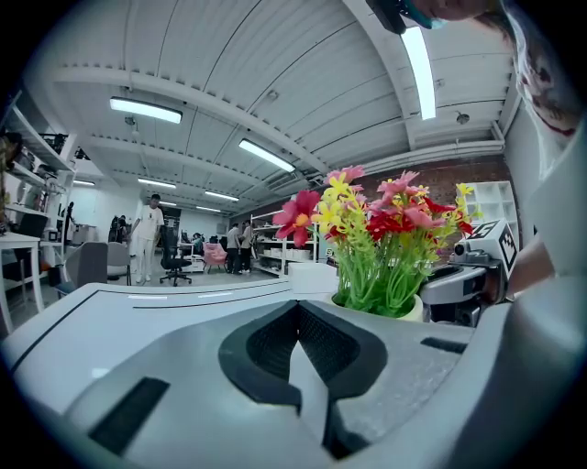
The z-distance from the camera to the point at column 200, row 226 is 5.0 meters.
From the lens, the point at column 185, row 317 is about 0.2 meters away.
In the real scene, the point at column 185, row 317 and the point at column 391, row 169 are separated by 3.5 meters, point to point.
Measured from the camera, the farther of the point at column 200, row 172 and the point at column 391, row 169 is the point at column 200, row 172.
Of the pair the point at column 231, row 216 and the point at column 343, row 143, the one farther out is the point at column 231, row 216.
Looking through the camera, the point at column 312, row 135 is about 2.3 meters away.
